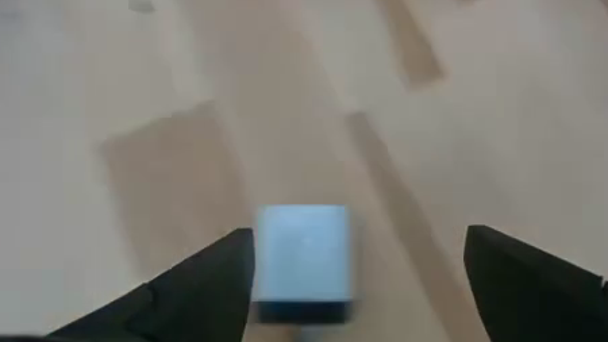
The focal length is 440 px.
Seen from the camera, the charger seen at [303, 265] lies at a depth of 13.5 cm.
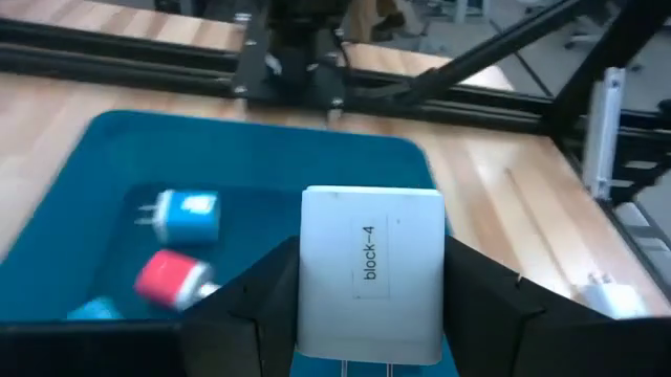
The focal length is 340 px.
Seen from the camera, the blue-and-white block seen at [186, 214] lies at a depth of 24.8 cm.
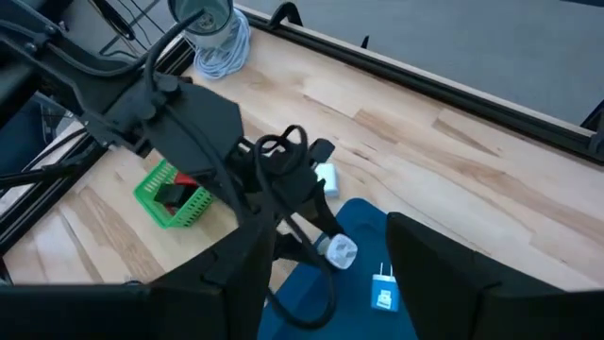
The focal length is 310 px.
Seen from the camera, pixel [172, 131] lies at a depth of 21.6 cm.
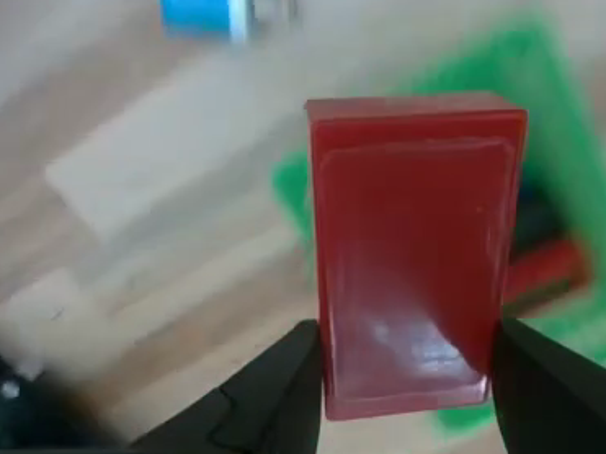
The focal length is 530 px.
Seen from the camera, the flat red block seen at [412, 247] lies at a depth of 8.9 cm.
